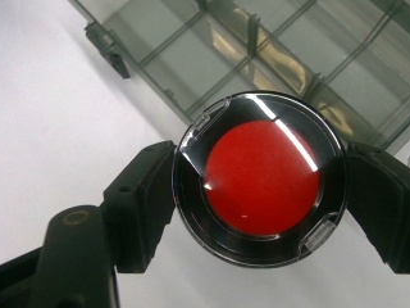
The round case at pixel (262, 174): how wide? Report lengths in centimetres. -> roughly 5.7 cm
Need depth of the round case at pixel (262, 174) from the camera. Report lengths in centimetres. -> roughly 9.0 cm
